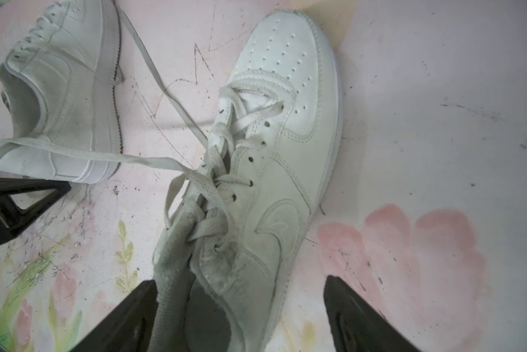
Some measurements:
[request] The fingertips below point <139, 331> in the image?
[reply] no
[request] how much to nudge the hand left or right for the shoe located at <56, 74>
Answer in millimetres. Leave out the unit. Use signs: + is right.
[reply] -208
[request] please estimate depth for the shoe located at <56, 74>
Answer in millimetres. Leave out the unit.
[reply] 230
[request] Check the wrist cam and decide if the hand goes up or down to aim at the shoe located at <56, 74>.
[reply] up
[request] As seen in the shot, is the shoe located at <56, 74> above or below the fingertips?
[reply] above
